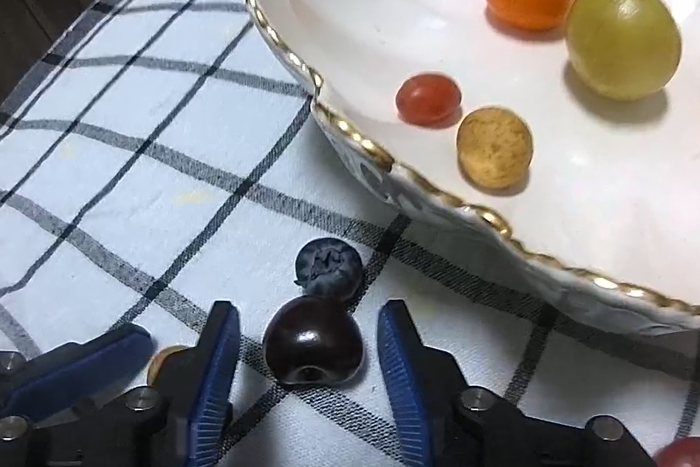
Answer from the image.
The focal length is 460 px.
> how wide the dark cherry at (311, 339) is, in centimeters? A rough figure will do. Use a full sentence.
The true width of the dark cherry at (311, 339) is 3 centimeters.
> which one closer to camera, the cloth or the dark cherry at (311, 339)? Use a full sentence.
Between the cloth and the dark cherry at (311, 339), the one more in the foreground is the dark cherry.
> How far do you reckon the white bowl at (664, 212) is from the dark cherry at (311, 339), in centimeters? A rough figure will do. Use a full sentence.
The vector from the white bowl at (664, 212) to the dark cherry at (311, 339) has a length of 12 centimeters.
